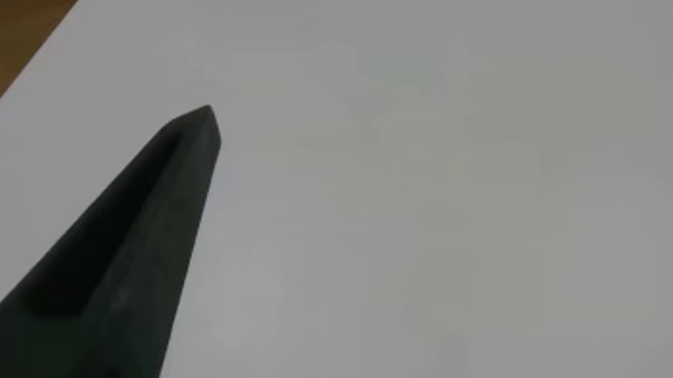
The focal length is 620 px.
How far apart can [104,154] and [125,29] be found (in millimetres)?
123

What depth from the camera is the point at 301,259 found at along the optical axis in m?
0.281

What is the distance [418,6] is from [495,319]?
24.9 centimetres

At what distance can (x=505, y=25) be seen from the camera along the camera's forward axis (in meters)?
0.400

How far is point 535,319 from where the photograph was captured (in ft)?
0.818

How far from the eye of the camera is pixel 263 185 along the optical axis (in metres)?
0.315

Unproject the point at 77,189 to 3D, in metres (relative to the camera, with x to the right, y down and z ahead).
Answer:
(-0.127, -0.001, 0.323)

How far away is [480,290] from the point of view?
0.857 ft

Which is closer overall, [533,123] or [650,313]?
[650,313]

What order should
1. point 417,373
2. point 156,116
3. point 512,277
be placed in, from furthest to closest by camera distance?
point 156,116 > point 512,277 > point 417,373

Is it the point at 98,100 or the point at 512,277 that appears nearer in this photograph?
the point at 512,277

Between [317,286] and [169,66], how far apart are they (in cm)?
19.4

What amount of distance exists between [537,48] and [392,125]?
0.120m

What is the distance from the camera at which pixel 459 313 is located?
10.04 inches

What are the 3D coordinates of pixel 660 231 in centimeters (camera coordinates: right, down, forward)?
(15.1, 2.0, 27.3)

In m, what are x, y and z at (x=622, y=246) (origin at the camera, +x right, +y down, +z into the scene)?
(0.130, 0.026, 0.270)

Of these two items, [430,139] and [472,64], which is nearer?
[430,139]

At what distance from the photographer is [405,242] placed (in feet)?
0.925

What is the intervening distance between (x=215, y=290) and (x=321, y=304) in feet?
0.152

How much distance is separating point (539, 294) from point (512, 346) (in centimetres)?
2.8

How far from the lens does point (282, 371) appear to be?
0.806ft

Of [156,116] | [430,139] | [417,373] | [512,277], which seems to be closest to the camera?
[417,373]

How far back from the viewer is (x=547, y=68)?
1.197 feet
